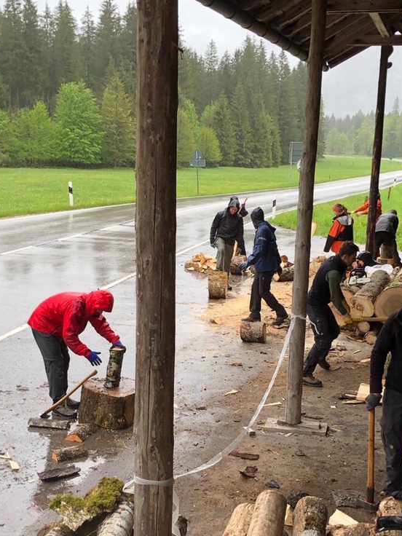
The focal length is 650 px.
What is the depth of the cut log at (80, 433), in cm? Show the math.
Edge pixels: (65, 439), (96, 428)
Actual size ≈ 35.0 cm
Apparent size = √((96 - 65)² + (439 - 428)²) = 33 px
Distance = focal length × actual size / apparent size = 650 × 35.0 / 33 = 689.4 cm
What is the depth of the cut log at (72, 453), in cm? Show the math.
Edge pixels: (51, 457), (88, 450)
Actual size ≈ 37.3 cm
Apparent size = √((88 - 51)² + (457 - 450)²) = 38 px
Distance = focal length × actual size / apparent size = 650 × 37.3 / 38 = 638.0 cm
